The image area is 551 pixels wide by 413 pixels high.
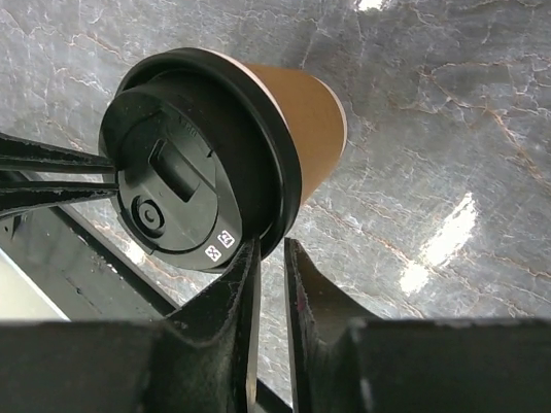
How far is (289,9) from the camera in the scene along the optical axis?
0.688 feet

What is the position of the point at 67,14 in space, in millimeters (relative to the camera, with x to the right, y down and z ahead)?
(-154, -142, 292)

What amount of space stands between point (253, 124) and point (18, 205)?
0.075 metres

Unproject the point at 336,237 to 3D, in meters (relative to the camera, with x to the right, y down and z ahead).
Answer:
(0.037, 0.018, 0.244)

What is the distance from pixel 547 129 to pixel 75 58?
1.025ft

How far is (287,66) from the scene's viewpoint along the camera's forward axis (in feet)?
0.725

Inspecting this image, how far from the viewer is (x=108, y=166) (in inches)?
5.85

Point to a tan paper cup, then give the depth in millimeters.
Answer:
(311, 123), 163 millimeters

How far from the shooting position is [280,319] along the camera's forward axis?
0.950 ft

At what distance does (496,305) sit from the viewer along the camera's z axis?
210 millimetres

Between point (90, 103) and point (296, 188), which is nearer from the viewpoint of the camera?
point (296, 188)

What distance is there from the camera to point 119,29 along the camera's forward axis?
27.2 cm

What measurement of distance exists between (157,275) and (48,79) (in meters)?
0.186

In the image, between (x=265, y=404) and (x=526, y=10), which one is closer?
(x=526, y=10)

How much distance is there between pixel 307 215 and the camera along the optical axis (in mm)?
248

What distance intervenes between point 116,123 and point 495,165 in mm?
167

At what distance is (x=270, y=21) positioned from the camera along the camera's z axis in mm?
217

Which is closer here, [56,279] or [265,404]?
[265,404]
